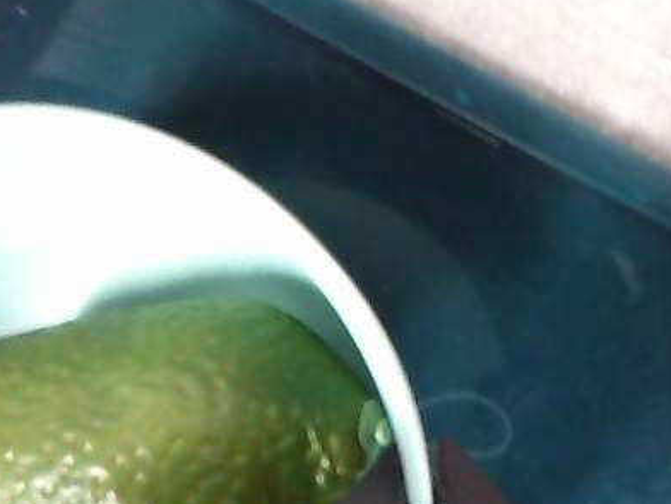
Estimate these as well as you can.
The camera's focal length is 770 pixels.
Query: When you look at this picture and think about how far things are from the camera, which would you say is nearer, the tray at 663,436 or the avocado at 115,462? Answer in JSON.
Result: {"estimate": "avocado"}
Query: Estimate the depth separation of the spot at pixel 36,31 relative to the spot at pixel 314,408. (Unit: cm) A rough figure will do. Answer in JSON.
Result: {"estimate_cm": 6}
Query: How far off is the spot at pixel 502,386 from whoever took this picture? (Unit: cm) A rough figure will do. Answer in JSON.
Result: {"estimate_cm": 15}
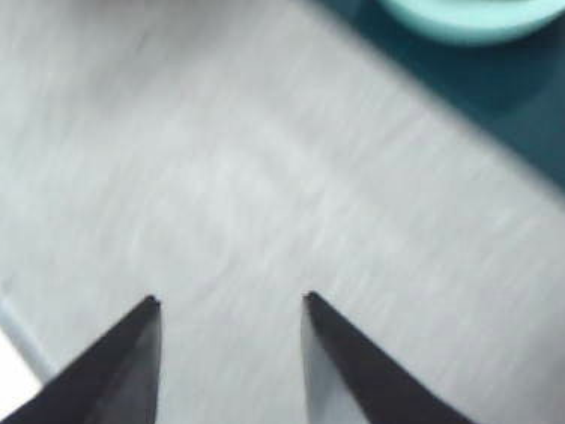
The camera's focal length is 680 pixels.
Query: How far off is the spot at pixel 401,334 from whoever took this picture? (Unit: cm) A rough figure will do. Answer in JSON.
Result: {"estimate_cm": 33}
